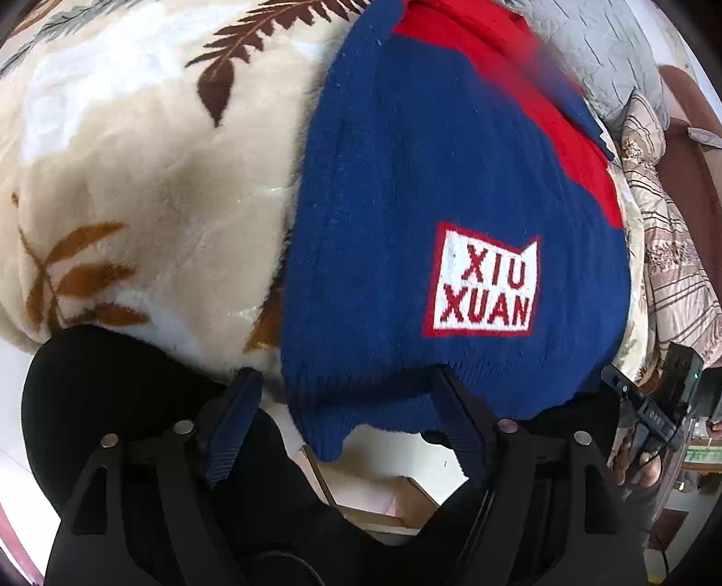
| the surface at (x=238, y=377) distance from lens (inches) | 3.6 |
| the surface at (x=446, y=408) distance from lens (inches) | 3.8 |
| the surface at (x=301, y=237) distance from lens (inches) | 3.6 |
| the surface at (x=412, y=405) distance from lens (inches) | 4.7 |
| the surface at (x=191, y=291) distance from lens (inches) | 3.3 |
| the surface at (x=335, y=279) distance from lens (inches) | 3.8 |
